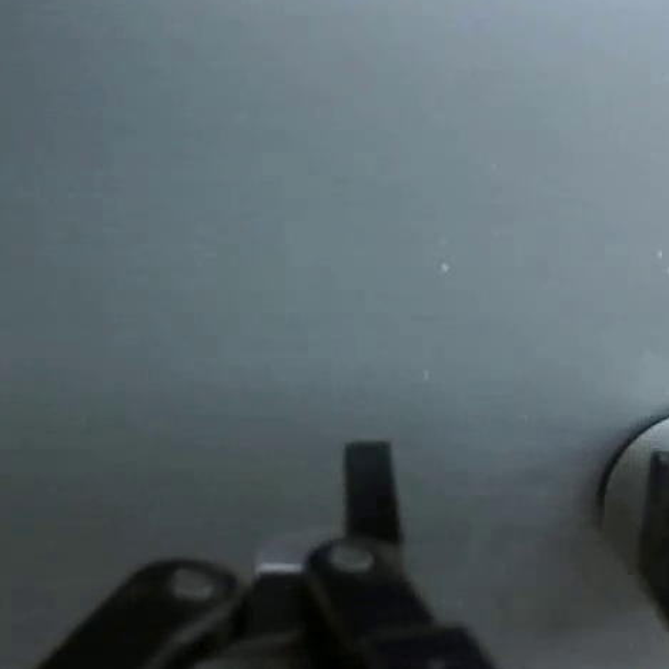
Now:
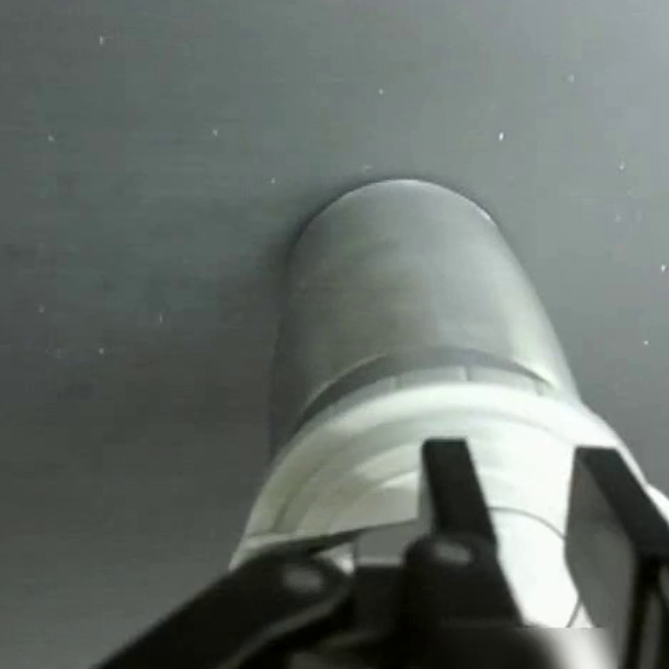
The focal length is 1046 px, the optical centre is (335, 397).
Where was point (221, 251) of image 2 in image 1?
[545, 505]
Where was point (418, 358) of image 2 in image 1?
out of view
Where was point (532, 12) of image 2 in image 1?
out of view
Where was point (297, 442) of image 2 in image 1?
out of view
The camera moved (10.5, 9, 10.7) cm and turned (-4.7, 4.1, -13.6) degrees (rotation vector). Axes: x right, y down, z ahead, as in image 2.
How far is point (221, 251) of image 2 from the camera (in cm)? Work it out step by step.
In image 1: (545, 505)
Lens distortion: small
Corrected for the turn = (545, 505) rotated by (4.7, -4.1, 13.6) degrees = (447, 456)
Parallax in x = 447 - 221 = 226 px
Pixels from centre = 447 - 335 = 112 px
Depth = (focal length * move right - pixels from centre * move ahead) / parallax = (1046 * 10.5 - 112 * 10.7) / 226 = (10983 - 1198.4) / 226 = 9784.6 / 226 = 43.3 cm
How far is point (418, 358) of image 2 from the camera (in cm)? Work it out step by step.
In image 1: out of view, so can't triangulate
Depth: about 21.2 cm
